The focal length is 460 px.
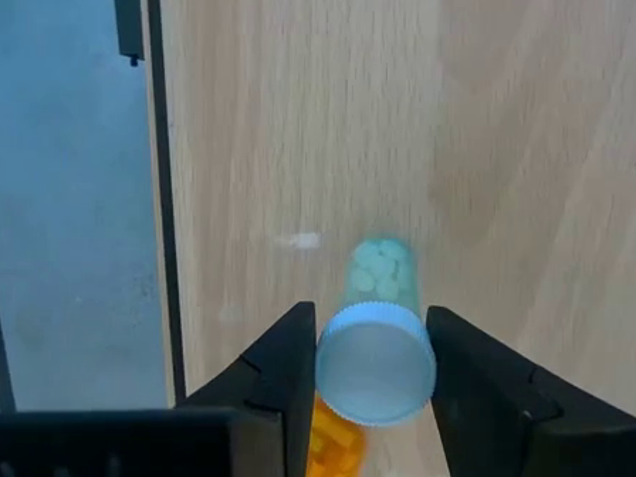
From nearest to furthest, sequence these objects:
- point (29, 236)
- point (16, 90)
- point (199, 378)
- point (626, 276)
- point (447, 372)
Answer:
point (447, 372), point (626, 276), point (199, 378), point (16, 90), point (29, 236)

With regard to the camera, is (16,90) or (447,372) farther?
(16,90)

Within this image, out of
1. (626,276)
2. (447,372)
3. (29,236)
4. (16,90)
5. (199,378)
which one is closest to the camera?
(447,372)

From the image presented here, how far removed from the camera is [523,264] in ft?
0.469

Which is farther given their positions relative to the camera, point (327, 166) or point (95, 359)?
point (95, 359)

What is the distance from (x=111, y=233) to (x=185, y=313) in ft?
3.962

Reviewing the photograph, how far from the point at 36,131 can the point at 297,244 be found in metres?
1.384

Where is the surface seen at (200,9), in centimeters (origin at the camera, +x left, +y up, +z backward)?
(3.9, 7.7, -15.6)

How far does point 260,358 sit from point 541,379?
44mm

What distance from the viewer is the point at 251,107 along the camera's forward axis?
158mm

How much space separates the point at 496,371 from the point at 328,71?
0.111 m

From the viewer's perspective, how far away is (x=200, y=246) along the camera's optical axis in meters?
0.176

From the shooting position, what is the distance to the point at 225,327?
18.1cm

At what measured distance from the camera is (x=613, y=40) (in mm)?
123

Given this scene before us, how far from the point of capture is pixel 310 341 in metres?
0.082

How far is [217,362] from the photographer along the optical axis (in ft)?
0.608

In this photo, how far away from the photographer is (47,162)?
1292 mm

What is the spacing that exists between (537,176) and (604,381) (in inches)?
2.77

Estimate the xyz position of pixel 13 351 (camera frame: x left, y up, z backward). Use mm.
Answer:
(967, -359, -1477)

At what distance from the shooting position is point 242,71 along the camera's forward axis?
0.514ft

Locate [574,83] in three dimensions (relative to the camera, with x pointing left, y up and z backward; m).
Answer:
(-0.073, 0.044, -0.129)
